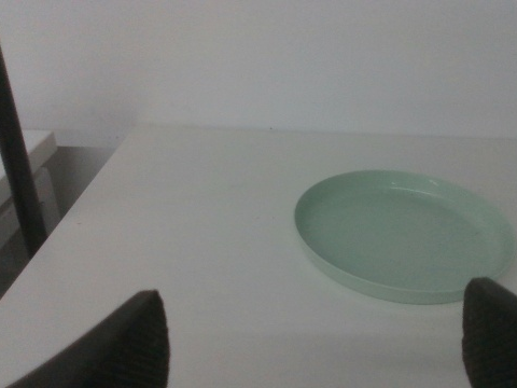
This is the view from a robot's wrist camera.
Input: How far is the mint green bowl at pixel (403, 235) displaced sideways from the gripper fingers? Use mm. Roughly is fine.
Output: Right 84 millimetres
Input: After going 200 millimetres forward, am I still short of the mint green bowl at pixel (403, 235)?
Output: Yes
